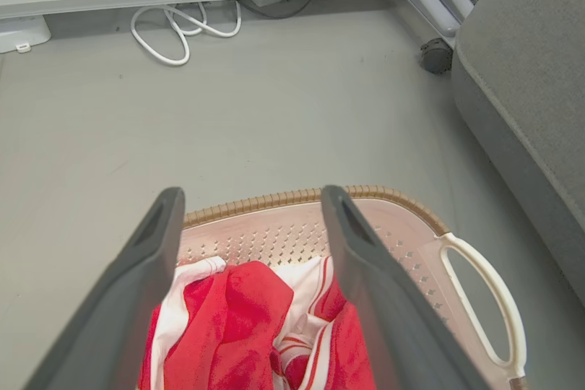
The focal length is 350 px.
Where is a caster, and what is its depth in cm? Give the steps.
Position in the image: (435, 55)
Endpoints: (434, 74), (437, 37)
Apparent span = sqrt((437 - 434)**2 + (74 - 37)**2) = 37 px
Real span ~ 6.7 cm
Distance = focal length * real span / apparent span = 350 * 6.7 / 37 = 63.4 cm
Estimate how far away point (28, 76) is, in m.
0.537
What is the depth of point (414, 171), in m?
0.541
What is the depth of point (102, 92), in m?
0.540
